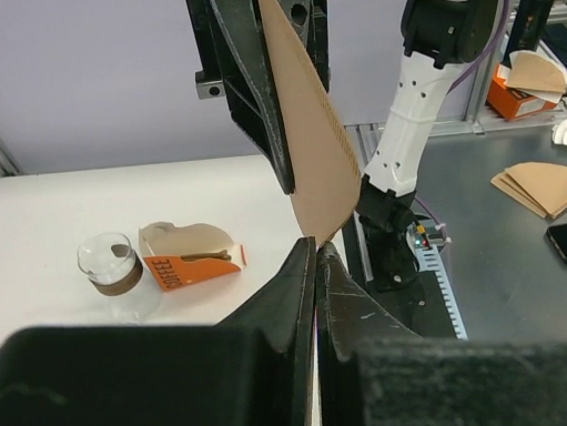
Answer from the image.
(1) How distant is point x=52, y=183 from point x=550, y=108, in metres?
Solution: 1.082 m.
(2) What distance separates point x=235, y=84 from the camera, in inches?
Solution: 9.1 in.
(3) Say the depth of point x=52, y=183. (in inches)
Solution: 36.4 in.
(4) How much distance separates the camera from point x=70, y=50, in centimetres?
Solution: 79.6 cm.
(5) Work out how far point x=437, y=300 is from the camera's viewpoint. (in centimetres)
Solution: 66.2 cm.
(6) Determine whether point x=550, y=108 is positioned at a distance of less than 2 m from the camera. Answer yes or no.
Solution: Yes.
